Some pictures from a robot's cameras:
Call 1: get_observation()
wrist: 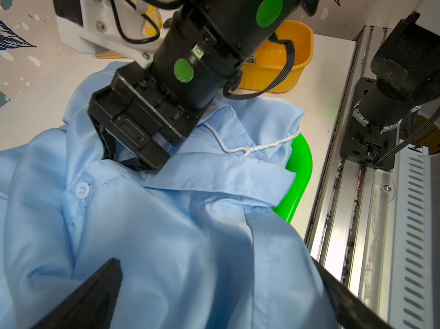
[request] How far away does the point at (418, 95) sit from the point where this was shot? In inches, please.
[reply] 9.7 in
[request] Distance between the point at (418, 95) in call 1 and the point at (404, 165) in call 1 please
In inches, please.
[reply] 4.6 in
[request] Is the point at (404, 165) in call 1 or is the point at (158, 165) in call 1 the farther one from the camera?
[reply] the point at (404, 165) in call 1
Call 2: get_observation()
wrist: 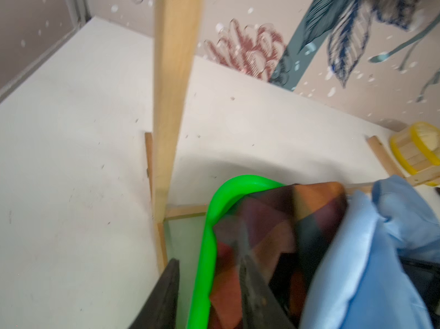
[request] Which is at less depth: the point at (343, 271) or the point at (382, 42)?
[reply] the point at (343, 271)
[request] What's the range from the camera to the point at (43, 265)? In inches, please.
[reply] 8.1 in
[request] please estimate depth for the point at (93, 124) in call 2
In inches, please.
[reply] 12.2 in
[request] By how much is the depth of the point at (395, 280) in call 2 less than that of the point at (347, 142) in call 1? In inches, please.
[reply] 6.5 in
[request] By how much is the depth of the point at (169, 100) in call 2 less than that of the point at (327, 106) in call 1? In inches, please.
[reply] 11.8 in
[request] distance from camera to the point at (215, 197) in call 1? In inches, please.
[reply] 5.8 in
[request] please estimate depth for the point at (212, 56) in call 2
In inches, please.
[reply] 21.4 in
